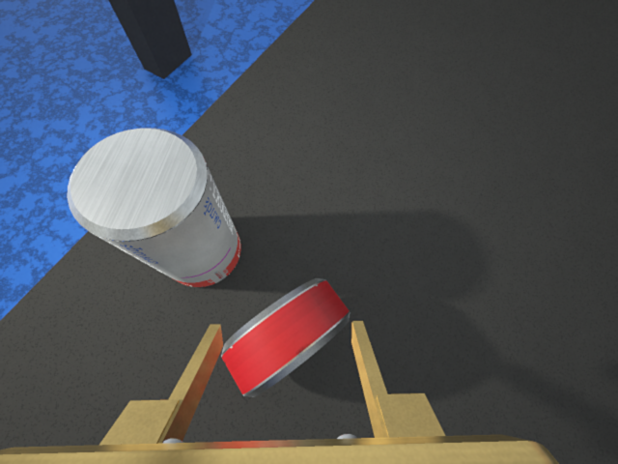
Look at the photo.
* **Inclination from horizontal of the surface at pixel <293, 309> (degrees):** 11
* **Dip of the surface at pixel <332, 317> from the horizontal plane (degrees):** 37
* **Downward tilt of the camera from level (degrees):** 68
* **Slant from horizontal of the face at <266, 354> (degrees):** 23
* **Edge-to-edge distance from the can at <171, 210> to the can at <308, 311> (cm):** 5.2
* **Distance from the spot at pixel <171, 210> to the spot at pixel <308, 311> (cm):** 8.9
